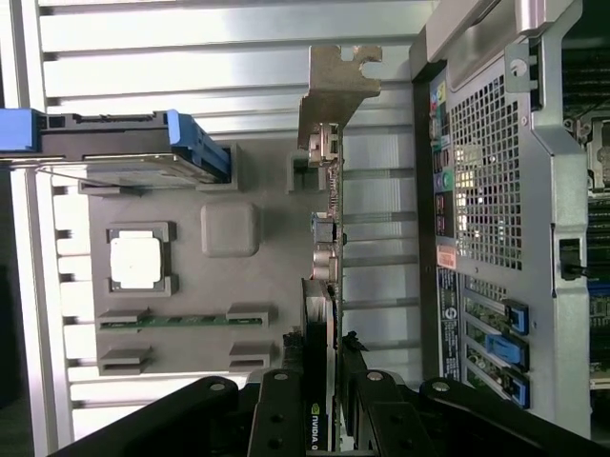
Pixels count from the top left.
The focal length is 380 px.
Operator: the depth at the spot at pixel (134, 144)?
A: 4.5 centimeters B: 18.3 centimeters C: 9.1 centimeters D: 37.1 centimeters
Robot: B: 18.3 centimeters
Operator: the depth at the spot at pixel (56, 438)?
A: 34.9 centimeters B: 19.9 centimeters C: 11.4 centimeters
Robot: A: 34.9 centimeters
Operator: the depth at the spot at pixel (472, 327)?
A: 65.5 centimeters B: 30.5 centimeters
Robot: B: 30.5 centimeters
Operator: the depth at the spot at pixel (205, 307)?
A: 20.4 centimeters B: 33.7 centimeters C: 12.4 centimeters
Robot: B: 33.7 centimeters
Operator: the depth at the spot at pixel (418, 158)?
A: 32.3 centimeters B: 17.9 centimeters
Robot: A: 32.3 centimeters
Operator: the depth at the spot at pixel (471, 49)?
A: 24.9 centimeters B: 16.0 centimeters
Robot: A: 24.9 centimeters
